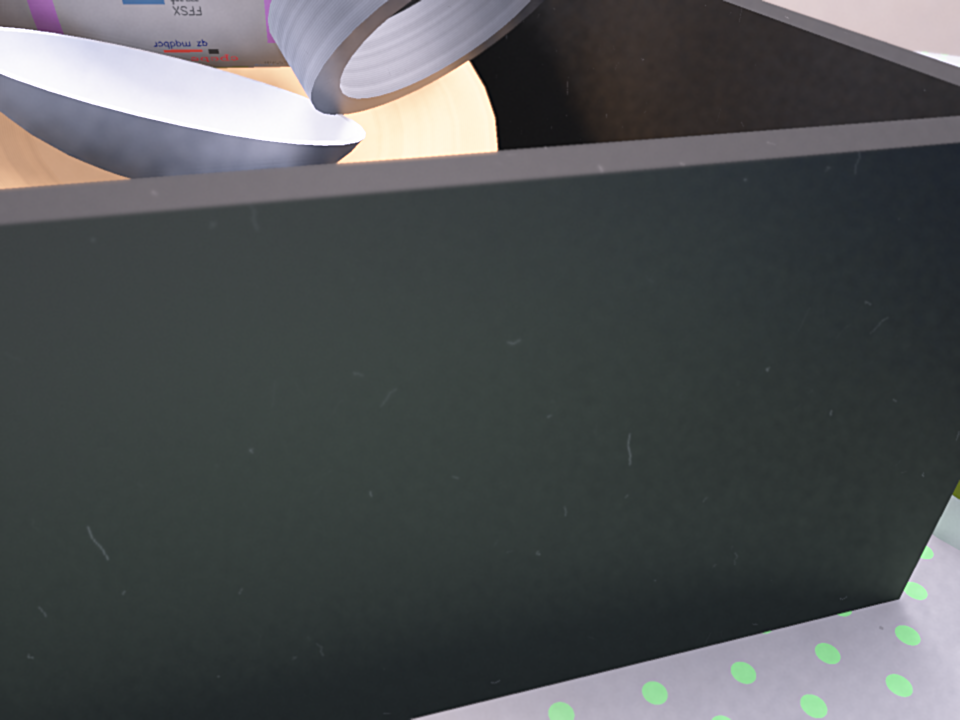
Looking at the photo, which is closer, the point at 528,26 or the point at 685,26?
the point at 685,26

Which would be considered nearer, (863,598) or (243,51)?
(863,598)

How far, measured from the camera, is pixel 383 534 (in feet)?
0.44

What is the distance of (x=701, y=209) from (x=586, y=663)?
0.11 m

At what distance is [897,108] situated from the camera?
162 millimetres

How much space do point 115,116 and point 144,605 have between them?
0.11 m

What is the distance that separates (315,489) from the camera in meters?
0.12

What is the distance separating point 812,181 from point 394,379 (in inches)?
2.72

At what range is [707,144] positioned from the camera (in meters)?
0.12

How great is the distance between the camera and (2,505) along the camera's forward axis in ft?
0.36

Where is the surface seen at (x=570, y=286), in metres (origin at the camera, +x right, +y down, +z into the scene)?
(0.013, -0.011, 0.115)

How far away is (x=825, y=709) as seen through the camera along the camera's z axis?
6.74 inches

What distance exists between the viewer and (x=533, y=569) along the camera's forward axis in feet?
0.49

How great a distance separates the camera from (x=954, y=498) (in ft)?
0.68

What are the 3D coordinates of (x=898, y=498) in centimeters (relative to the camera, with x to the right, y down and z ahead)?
(9.2, 3.0, 17.0)

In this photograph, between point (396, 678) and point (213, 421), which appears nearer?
point (213, 421)

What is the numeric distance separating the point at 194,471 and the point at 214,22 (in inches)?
7.97

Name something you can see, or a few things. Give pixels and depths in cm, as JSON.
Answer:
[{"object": "bowl", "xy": [162, 97], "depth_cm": 26.6}]
